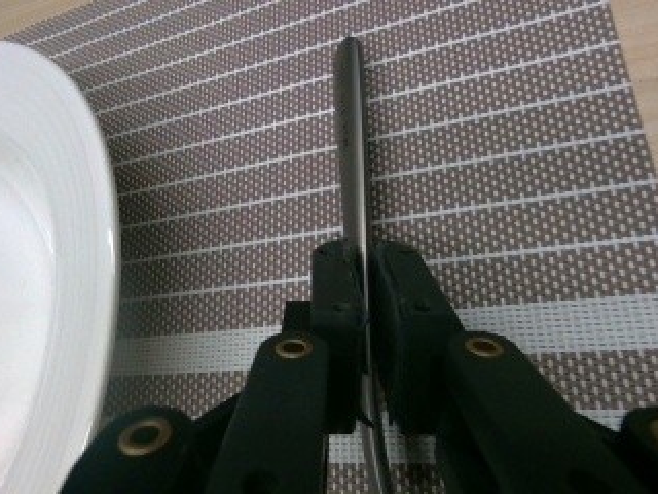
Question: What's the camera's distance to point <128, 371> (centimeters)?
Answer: about 13.4 cm

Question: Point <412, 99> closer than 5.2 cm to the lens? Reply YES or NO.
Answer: NO

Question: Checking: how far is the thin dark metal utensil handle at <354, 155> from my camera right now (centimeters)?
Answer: about 12.2 cm

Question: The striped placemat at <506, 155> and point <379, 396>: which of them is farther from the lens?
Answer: the striped placemat at <506, 155>

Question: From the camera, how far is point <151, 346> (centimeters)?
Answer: about 13.4 cm

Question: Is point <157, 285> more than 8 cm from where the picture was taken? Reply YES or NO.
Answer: YES

